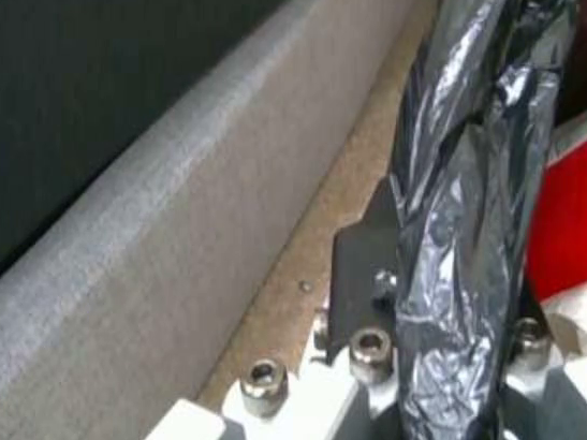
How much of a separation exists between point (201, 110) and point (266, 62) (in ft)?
0.21

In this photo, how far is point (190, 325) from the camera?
1.336 ft

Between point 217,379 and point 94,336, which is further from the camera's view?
point 217,379

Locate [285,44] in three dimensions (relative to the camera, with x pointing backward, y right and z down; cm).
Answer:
(-41.8, -0.5, -10.5)

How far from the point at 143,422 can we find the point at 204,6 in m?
0.23

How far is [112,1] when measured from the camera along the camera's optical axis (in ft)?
0.98

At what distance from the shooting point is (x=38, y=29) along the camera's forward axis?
0.27 meters

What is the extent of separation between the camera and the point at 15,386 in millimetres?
292

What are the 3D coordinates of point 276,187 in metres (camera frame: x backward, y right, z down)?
(-0.466, -0.014, -0.021)

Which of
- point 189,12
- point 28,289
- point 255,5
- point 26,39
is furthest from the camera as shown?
point 255,5

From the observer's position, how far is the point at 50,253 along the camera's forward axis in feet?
1.03

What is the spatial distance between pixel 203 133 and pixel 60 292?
119mm

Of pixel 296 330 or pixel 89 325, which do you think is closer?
pixel 89 325

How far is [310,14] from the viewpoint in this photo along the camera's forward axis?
0.44 meters

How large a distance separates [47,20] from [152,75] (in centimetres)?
7.3

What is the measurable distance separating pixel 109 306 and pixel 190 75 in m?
0.13

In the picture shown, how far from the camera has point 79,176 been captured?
12.75 inches

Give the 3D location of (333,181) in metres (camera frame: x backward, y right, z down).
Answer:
(-0.563, 0.045, -0.030)

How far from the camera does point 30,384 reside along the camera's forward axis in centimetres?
30.0

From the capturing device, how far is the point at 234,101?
383 mm

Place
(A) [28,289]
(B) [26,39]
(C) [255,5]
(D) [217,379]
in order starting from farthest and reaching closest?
(D) [217,379]
(C) [255,5]
(A) [28,289]
(B) [26,39]

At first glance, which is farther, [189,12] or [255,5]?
[255,5]

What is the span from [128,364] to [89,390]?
2.9cm
